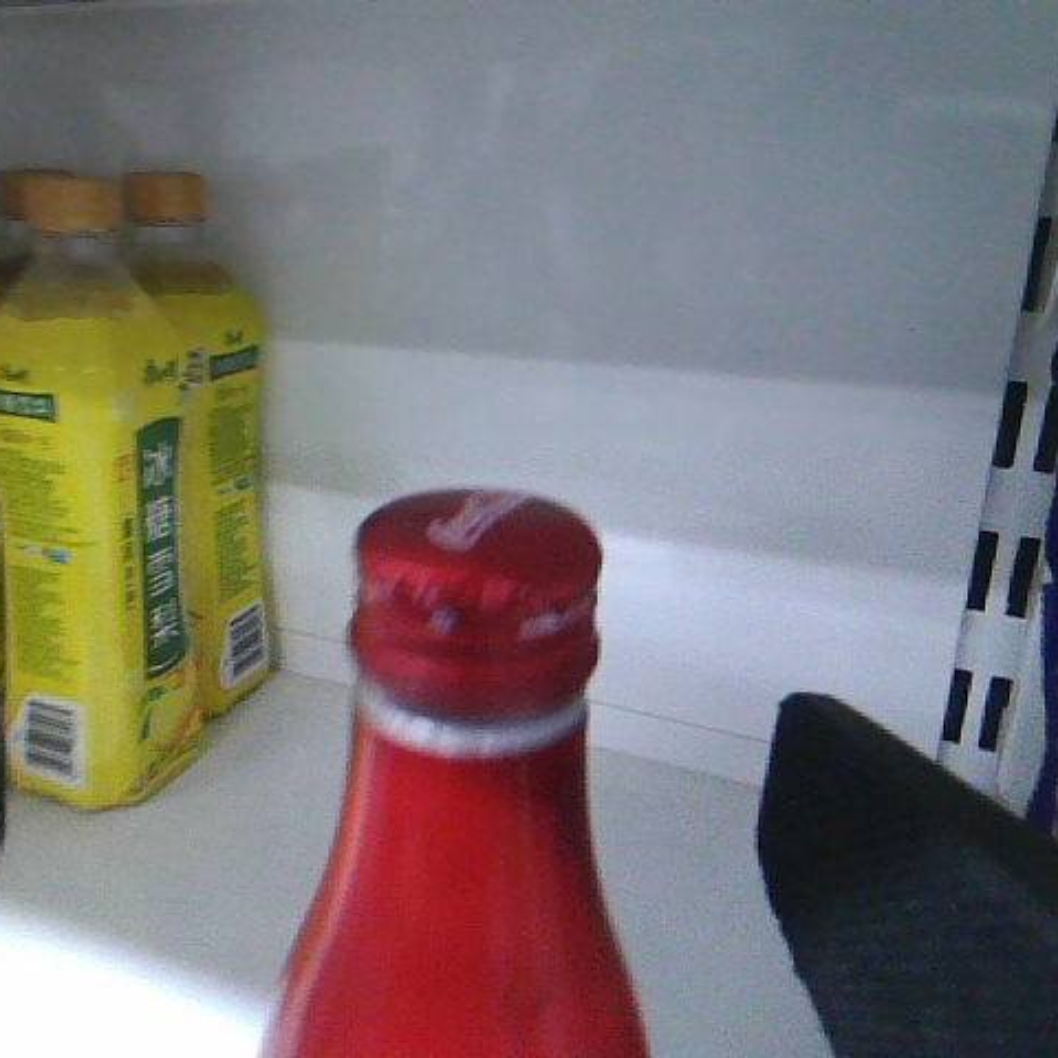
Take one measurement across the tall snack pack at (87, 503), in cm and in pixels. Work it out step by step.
True span: about 22.1 cm
Opposite edges: (72, 176), (102, 808)
Span in pixels = sqrt((102 - 72)^2 + (808 - 176)^2) = 633 px
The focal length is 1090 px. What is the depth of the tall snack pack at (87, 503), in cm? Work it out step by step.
Distance from the camera = focal length * true span / span in pixels = 1090 * 22.1 / 633 = 38.1 cm
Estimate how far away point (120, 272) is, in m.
0.383
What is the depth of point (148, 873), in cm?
36.9
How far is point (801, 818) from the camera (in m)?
0.112
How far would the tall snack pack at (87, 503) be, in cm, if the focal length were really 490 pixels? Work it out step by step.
Distance from the camera = focal length * true span / span in pixels = 490 * 22.1 / 633 = 17.1 cm
